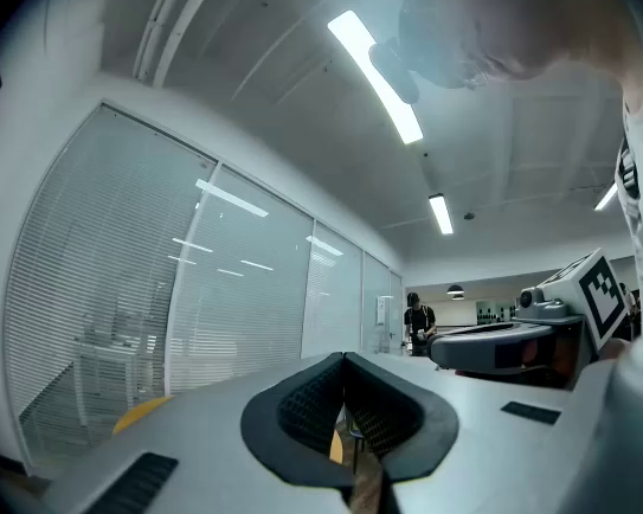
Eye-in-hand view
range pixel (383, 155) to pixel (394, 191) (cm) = 90
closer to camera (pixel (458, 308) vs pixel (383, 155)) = pixel (383, 155)
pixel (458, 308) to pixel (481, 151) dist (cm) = 773
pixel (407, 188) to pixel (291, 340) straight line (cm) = 328
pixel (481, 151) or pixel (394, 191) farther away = pixel (394, 191)
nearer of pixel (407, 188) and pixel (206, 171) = pixel (206, 171)
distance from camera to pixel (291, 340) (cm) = 164
